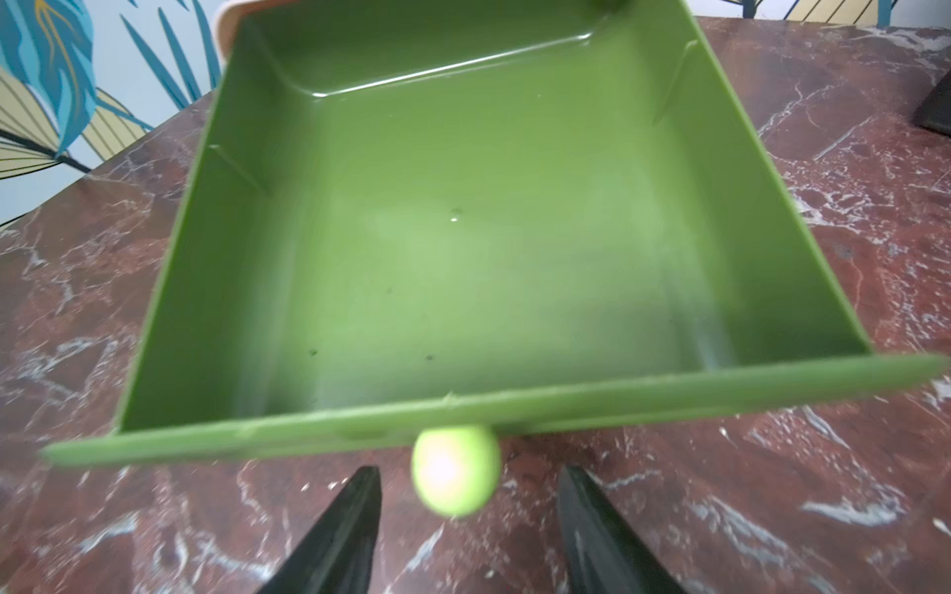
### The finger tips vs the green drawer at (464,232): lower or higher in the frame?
Lower.

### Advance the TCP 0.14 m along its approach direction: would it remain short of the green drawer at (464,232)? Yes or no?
No.

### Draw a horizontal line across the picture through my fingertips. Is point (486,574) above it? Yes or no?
No.

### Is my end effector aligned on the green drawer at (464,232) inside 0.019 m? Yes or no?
No.

